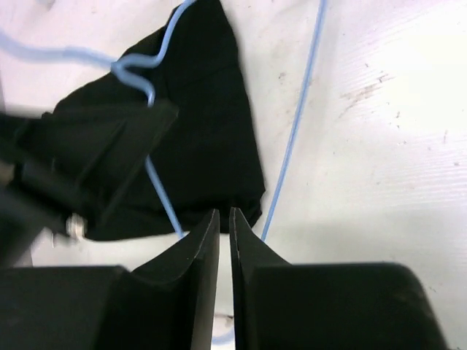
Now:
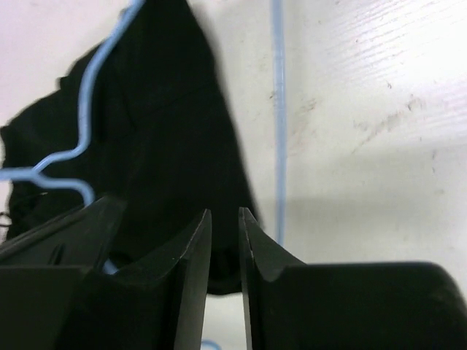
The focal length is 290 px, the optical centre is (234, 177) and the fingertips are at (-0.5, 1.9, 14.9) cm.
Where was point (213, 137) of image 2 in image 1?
[232, 107]
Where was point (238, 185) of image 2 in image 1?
[249, 145]
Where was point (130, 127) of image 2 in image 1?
[168, 98]
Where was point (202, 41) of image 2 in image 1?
[231, 32]
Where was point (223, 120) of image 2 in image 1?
[241, 95]
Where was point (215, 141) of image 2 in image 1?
[234, 110]
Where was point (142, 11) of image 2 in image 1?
[188, 8]
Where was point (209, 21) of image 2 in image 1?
[237, 21]
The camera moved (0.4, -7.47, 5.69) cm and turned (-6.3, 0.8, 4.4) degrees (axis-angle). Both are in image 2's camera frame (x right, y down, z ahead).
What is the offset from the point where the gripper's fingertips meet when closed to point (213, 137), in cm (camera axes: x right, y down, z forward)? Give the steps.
In image 1: (232, 107)
Lens distortion: small
Without the rotation = (232, 107) rotated by (6.3, -0.8, -4.4) degrees = (221, 73)
Shift in y = 73 - 137 = -64 px
Pixels from centre = 73 - 177 = -104 px
Depth = (focal length × move down - pixels from centre × move ahead) / shift = (290 × (-7.47) - (-104) × 5.69) / (-64) = (-2166.3 - (-591.76)) / (-64) = -1574.54 / (-64) = 24.6 cm
Right of the camera = (x - centre x) × depth / focal length = (213 - 234) × 24.6 / 290 = -1.8 cm
Down from the camera = (y - centre y) × depth / focal length = (137 - 177) × 24.6 / 290 = -3.4 cm
Offset = (right, down, depth) - fingertips = (-1.8, -3.4, 24.6) - (-0.5, 1.9, 14.9) = (-1.3, -5.3, 9.7) cm
Would the fingertips close on that exact spot? no
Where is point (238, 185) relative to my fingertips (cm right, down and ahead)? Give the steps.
In image 1: (249, 145)
Lens distortion: small
Without the rotation = (249, 145) rotated by (6.3, -0.8, -4.4) degrees = (241, 111)
Shift in y = 111 - 185 = -74 px
Pixels from centre = 111 - 177 = -66 px
Depth = (focal length × move down - pixels from centre × move ahead) / shift = (290 × (-7.47) - (-66) × 5.69) / (-74) = (-2166.3 - (-375.54)) / (-74) = -1790.76 / (-74) = 24.2 cm
Right of the camera = (x - centre x) × depth / focal length = (238 - 234) × 24.2 / 290 = 0.3 cm
Down from the camera = (y - centre y) × depth / focal length = (185 - 177) × 24.2 / 290 = 0.7 cm
Offset = (right, down, depth) - fingertips = (0.3, 0.7, 24.2) - (-0.5, 1.9, 14.9) = (0.8, -1.2, 9.3) cm
Would the fingertips close on that exact spot? no
